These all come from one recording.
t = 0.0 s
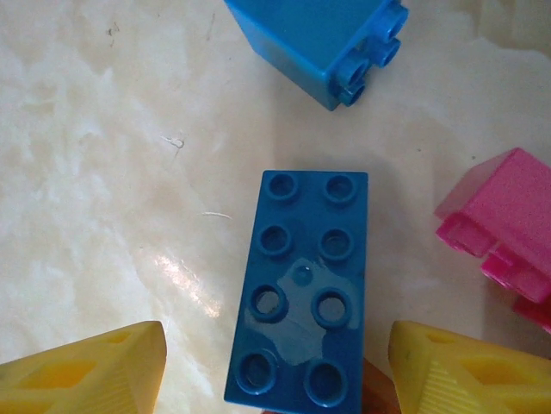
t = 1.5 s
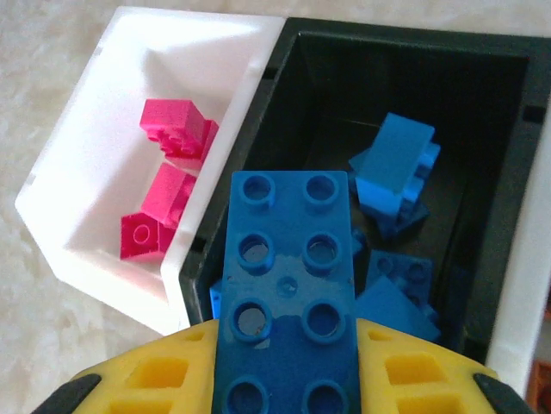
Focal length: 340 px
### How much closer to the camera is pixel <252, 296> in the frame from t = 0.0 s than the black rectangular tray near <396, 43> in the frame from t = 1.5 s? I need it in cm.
6.7

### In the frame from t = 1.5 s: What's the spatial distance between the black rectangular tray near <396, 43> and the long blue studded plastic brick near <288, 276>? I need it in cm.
12.7

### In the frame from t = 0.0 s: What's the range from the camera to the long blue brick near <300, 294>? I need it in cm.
8.4

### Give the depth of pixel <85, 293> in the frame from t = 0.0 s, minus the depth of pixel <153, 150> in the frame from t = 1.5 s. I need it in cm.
-12.9

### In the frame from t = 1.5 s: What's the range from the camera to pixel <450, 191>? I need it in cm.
19.8

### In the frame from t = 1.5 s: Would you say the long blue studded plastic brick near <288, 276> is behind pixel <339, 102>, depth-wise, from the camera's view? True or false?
False.

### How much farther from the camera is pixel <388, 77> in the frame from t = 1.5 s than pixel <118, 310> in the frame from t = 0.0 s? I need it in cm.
3.6

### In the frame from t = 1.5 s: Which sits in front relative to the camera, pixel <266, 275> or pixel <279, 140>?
pixel <266, 275>

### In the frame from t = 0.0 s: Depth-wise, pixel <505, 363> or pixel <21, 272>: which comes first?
pixel <505, 363>

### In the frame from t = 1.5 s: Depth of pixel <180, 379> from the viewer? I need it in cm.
7.0

